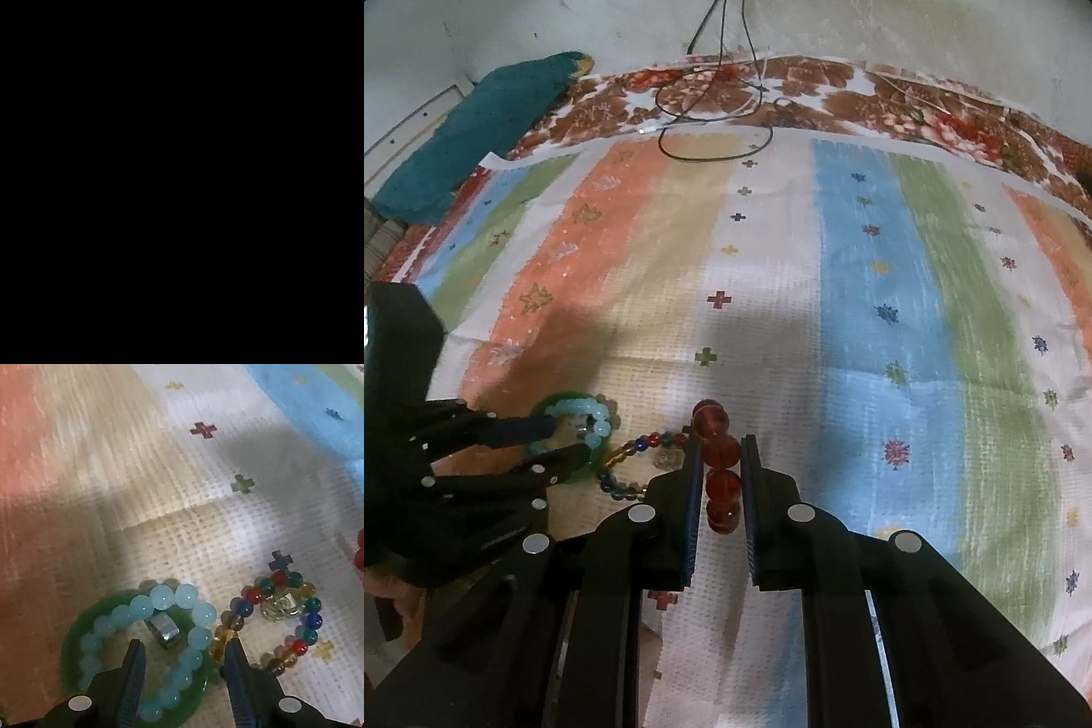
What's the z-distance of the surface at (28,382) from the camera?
The photo places the surface at (28,382) at a depth of 22.8 cm.
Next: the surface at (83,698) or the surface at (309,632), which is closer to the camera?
Of the two, the surface at (83,698) and the surface at (309,632), the one nearest the camera is the surface at (83,698).
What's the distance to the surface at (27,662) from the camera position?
Looking through the camera, the surface at (27,662) is about 12.6 cm away.
